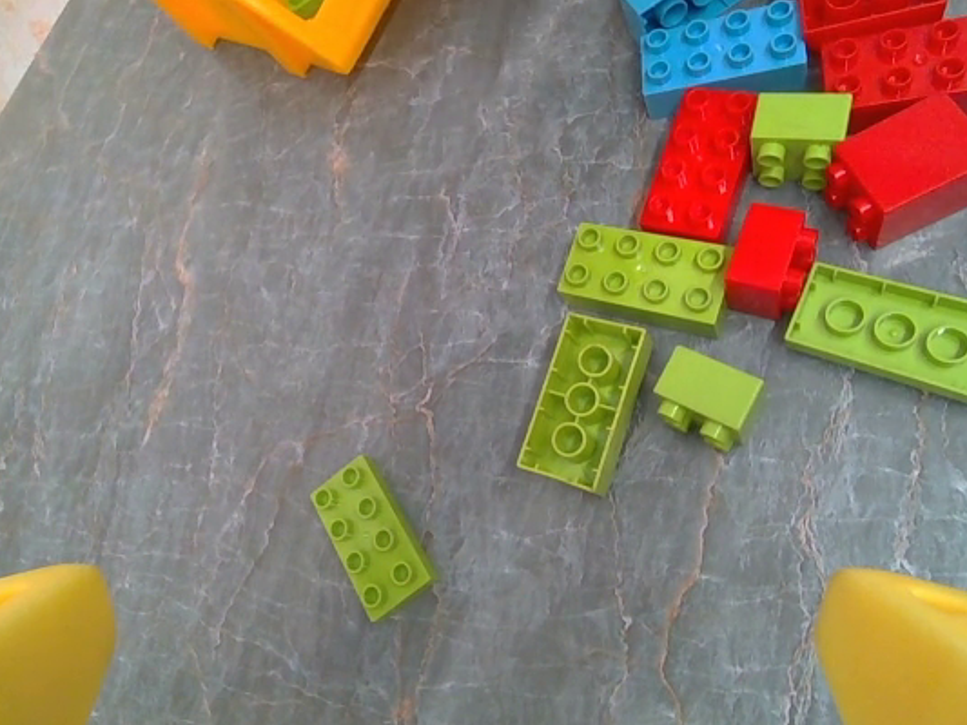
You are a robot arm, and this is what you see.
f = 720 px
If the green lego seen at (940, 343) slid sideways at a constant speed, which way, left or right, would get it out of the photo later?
Left.
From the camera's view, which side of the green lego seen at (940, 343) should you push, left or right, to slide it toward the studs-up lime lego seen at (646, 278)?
Right.
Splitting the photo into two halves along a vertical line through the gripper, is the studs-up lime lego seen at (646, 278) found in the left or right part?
Right.
